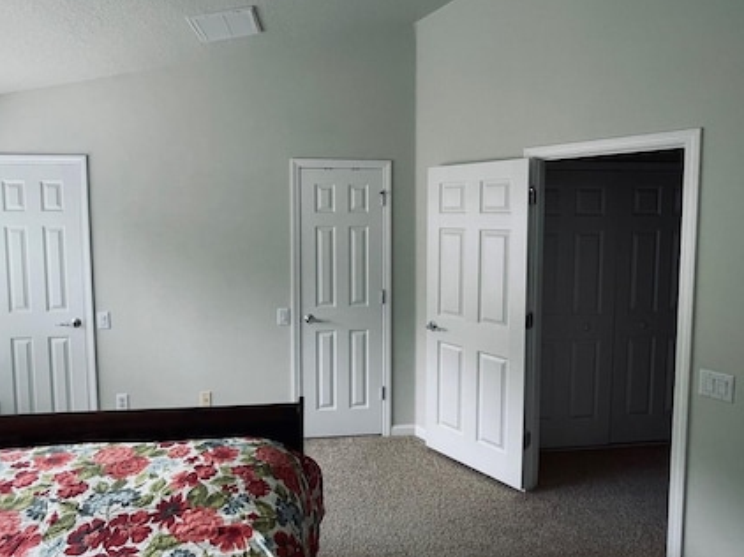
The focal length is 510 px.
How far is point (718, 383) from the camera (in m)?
2.227
